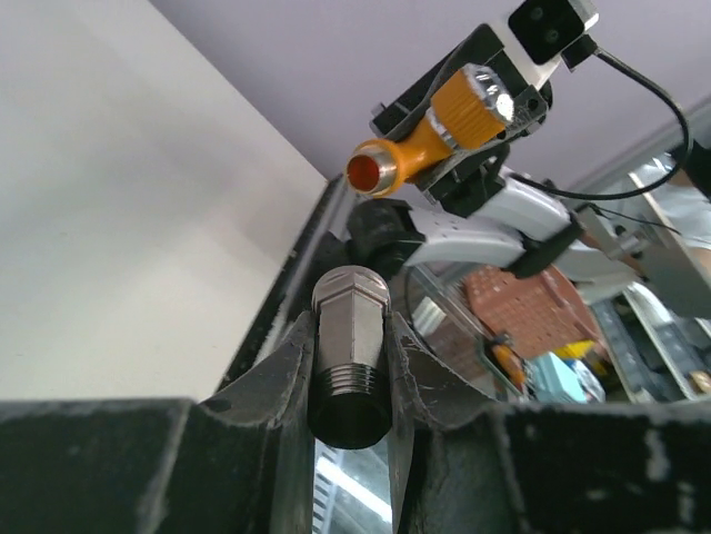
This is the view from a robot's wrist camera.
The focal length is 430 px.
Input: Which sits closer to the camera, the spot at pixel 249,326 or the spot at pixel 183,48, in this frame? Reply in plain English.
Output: the spot at pixel 249,326
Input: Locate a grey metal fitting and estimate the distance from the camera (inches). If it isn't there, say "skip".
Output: 350,335, 4.5 in
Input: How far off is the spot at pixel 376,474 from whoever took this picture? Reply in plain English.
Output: 18.1 in or so.
